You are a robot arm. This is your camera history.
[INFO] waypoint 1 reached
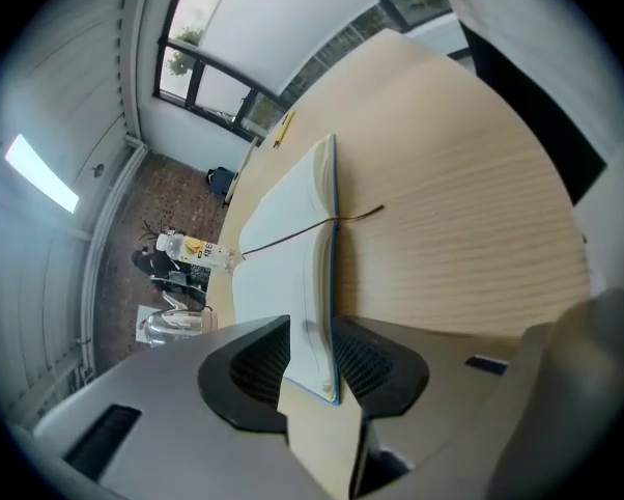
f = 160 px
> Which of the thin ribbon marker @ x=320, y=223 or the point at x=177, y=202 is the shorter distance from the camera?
thin ribbon marker @ x=320, y=223
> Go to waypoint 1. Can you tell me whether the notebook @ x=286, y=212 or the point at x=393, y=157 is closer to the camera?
point at x=393, y=157
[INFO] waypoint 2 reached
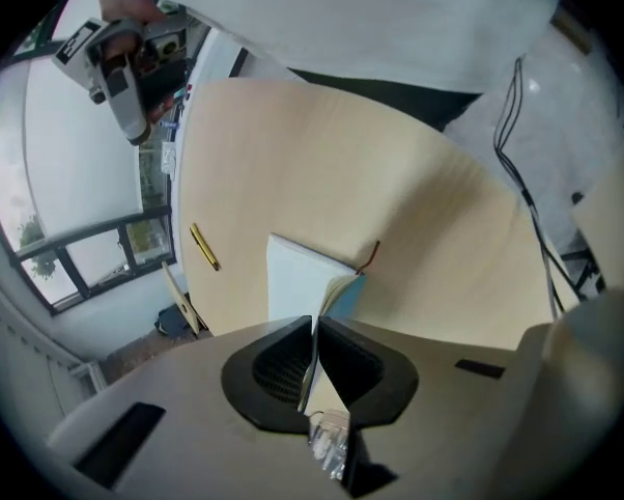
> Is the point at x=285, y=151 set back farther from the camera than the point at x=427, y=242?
yes
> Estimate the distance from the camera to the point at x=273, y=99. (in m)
0.180
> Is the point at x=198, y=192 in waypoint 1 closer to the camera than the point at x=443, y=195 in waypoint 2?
no
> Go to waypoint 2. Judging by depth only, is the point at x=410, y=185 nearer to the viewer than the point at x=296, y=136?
yes
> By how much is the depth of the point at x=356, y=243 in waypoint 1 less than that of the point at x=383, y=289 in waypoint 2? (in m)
0.050
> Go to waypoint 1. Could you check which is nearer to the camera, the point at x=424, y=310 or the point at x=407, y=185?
point at x=424, y=310
